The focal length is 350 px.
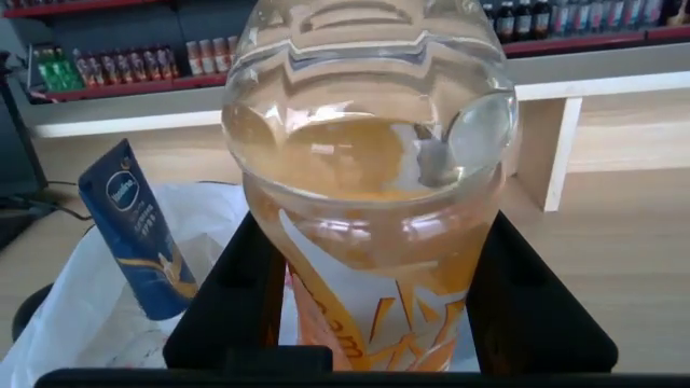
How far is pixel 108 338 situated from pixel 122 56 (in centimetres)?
164.4

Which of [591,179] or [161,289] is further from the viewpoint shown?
[591,179]

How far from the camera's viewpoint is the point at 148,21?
1.709 meters

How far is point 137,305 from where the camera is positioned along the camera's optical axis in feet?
1.212

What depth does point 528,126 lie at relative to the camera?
1.672 ft

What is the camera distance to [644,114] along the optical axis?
47.9 cm

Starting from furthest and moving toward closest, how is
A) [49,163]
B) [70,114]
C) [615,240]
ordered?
[49,163] → [70,114] → [615,240]

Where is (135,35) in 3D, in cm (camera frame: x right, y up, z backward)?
(-103.4, 80.2, -173.5)

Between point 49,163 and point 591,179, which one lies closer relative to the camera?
point 591,179

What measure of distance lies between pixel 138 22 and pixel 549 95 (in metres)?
1.950

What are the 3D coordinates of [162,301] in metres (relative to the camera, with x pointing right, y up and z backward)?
(-0.169, -0.099, -0.328)

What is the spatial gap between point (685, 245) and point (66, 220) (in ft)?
2.900

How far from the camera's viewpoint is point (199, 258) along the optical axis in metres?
0.427

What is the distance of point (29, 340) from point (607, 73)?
605 millimetres

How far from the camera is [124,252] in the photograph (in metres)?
0.289

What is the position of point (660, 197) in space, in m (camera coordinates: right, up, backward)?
(0.418, -0.002, -0.460)

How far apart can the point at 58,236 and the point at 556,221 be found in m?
0.741

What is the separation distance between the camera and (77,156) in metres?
0.608

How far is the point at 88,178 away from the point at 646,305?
496mm

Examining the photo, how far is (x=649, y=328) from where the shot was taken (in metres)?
0.311

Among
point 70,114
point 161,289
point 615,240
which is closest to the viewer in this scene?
point 161,289

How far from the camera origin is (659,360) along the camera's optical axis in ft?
0.939

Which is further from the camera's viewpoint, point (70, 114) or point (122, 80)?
point (122, 80)
